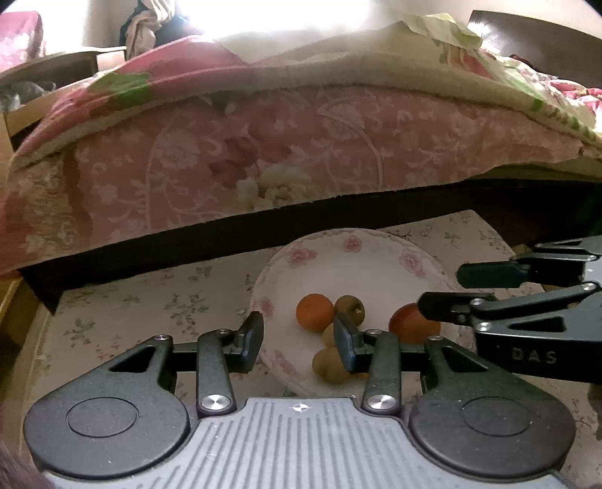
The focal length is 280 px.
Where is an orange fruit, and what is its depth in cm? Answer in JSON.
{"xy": [314, 309], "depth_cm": 22.1}
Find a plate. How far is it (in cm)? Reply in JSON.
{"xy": [377, 267], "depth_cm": 27.6}
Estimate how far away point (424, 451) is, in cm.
4.0
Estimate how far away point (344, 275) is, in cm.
27.2
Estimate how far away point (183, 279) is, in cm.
28.0
